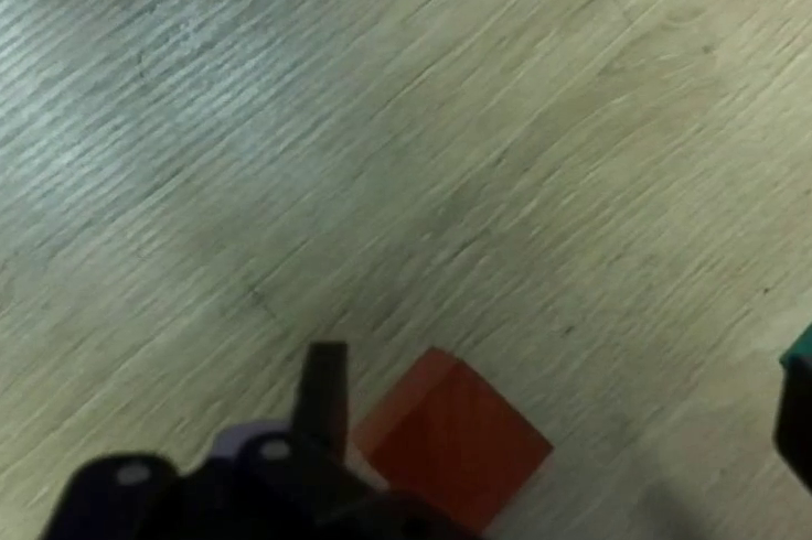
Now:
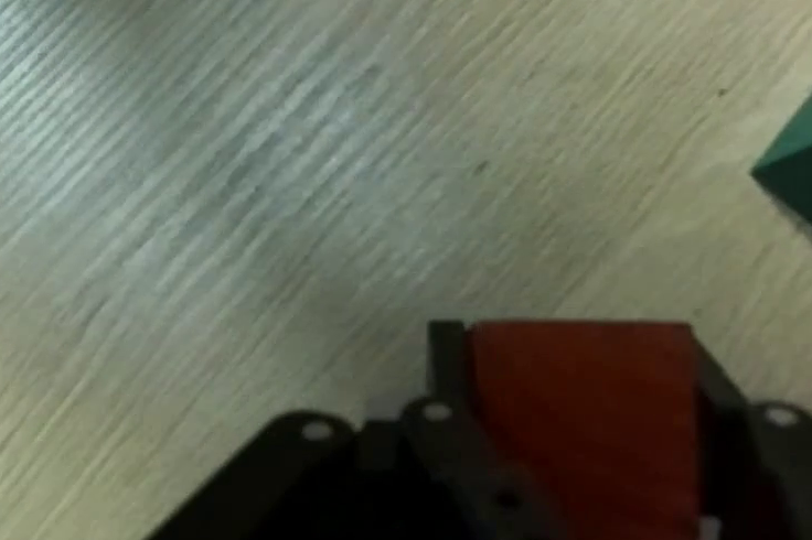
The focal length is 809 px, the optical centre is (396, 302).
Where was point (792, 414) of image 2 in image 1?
on the gripper
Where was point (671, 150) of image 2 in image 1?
[720, 334]
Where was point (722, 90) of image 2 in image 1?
[766, 289]
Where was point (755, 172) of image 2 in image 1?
[783, 360]
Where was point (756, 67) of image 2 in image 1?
[794, 273]
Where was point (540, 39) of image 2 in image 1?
[629, 225]
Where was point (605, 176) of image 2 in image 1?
[666, 350]
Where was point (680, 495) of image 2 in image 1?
moved
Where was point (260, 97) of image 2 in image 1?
[386, 246]
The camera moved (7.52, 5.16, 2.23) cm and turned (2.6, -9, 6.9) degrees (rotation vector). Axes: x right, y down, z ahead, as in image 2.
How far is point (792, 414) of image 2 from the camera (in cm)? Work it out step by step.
Match in image 1: it moves with the camera, so can't triangulate
Depth ≈ 12.6 cm
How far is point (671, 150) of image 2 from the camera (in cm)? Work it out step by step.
Match in image 1: (720, 334)
Lens distortion: small
With the camera's turn undone = (720, 334) rotated by (-2.6, 9, -6.9) degrees = (883, 324)
Parallax in x = 883 − 671 = 212 px
Pixels from centre = 883 − 396 = 487 px
Depth = (focal length × move right − pixels from centre × move ahead) / parallax = (809 × 7.52 − 487 × 2.23) / 212 = (6083.68 − 1086.01) / 212 = 4997.67 / 212 = 23.6 cm
